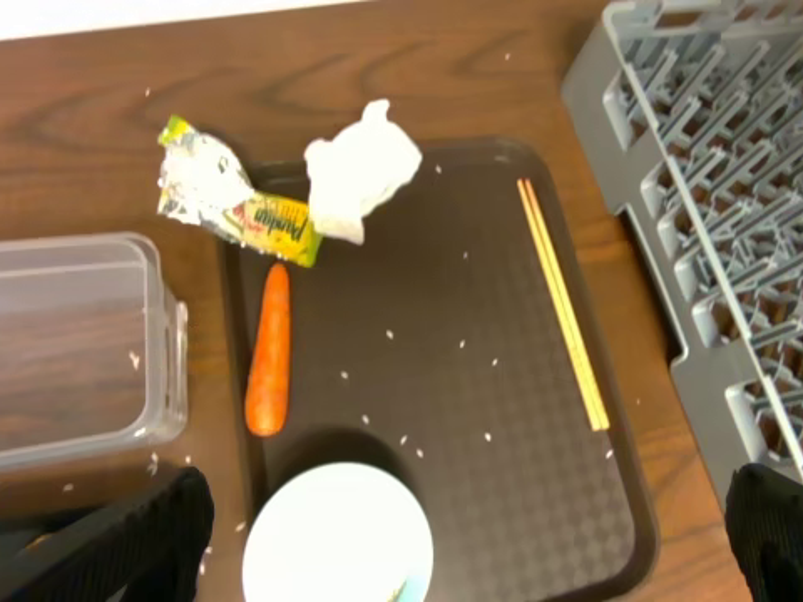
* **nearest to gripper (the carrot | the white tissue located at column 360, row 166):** the carrot
